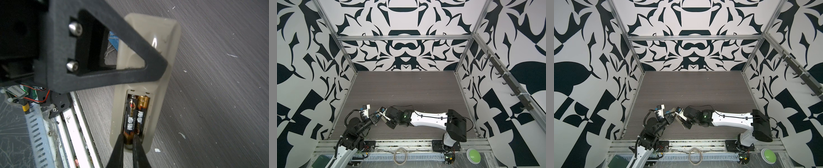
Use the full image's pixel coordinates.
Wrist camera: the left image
Question: depth from camera for the table at pixel <218, 87>
In millimetres, please. No need to be exact. Tell me briefly.
Answer: Close to 212 mm.

Question: Say the depth of the spot at pixel <227, 122>. In millimetres, please. No need to be exact. Tell me briefly.
Answer: Roughly 197 mm.

Question: If I drew a straight line from the table at pixel <218, 87> to the remote control at pixel <157, 36>, how long would it be, in millimetres? No need to be exact. Tell me briefly.
Answer: Just about 233 mm.

Question: Is it the remote control at pixel <157, 36> or the spot at pixel <183, 112> that's farther from the camera? Answer in a sentence.
Answer: The spot at pixel <183, 112> lies farther out.

Question: Estimate the real-world distance between the spot at pixel <216, 112> and the spot at pixel <151, 158>. In millimetres, please. No need to be exact. Tell me briefly.
Answer: roughly 168 mm

Question: Measure how far the spot at pixel <66, 52> and the spot at pixel <107, 139> are from each other. In millimetres, please. No need to be exact. Answer in a sentence.
Answer: That's roughly 201 mm.

Question: Estimate the distance from the camera to the spot at pixel <107, 139>. In millimetres, please. No need to be exact. Tell me briefly.
Answer: 210 mm from the camera.

Question: Estimate the camera's range to the spot at pixel <66, 52>. In millimetres, please. No need to be exact. Tell me briefly.
Answer: Roughly 58 mm from the viewpoint.

